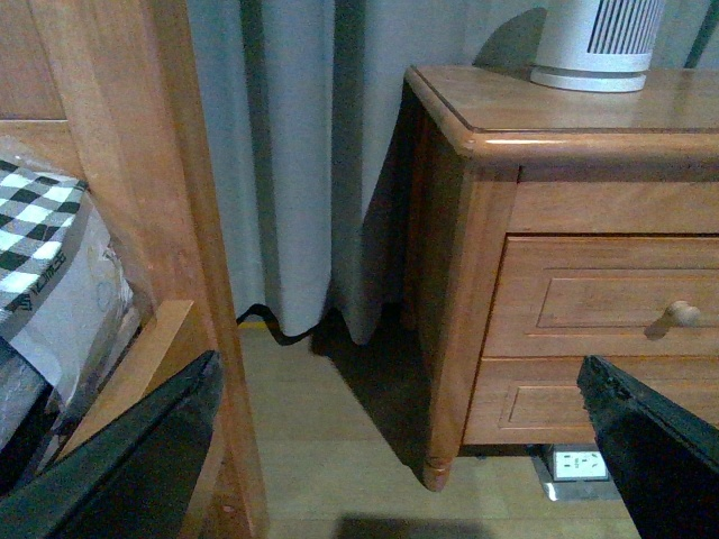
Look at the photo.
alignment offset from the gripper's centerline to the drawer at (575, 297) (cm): 20 to the right / 17 down
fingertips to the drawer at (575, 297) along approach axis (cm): 29
